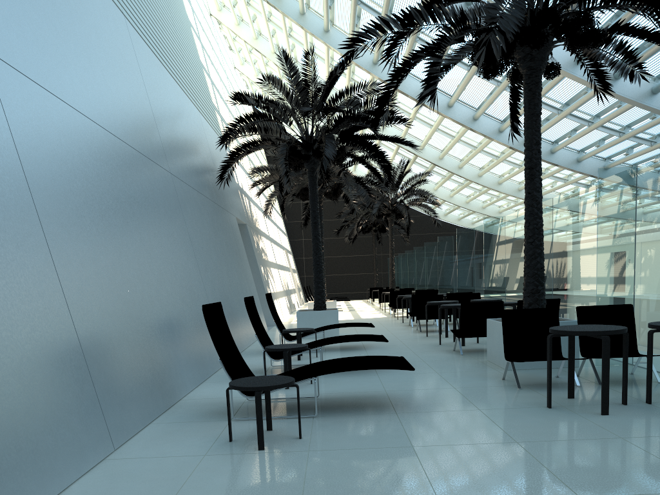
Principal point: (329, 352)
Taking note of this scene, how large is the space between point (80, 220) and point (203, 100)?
1169cm

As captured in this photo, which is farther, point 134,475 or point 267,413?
point 267,413

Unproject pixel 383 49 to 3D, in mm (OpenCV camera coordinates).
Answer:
(1734, -9875, 18328)

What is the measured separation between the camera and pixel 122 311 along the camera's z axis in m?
5.64

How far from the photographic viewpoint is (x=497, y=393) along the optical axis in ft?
20.6

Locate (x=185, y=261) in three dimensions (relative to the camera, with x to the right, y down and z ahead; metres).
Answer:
(-2.23, -1.41, 8.71)

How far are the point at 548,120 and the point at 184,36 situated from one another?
36.3ft

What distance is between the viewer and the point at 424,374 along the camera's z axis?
25.2 ft

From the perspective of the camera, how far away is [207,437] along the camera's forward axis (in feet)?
16.3

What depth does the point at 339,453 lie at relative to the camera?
434 cm

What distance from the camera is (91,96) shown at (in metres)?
6.41

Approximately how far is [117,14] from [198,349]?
5318mm

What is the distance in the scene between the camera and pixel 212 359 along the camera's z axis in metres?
8.71

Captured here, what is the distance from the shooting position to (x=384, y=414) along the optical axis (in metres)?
5.52

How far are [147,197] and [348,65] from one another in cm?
819

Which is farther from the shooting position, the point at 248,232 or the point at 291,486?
the point at 248,232

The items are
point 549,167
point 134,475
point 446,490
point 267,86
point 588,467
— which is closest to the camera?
point 446,490

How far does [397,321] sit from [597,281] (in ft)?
32.3

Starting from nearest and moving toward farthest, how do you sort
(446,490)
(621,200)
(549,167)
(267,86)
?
1. (446,490)
2. (621,200)
3. (267,86)
4. (549,167)

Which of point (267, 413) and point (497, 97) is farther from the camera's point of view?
point (497, 97)

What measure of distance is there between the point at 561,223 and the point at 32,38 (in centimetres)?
830

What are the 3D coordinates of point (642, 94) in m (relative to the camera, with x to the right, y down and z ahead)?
(7.27, -5.98, 13.05)

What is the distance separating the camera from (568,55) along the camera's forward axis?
12949 millimetres
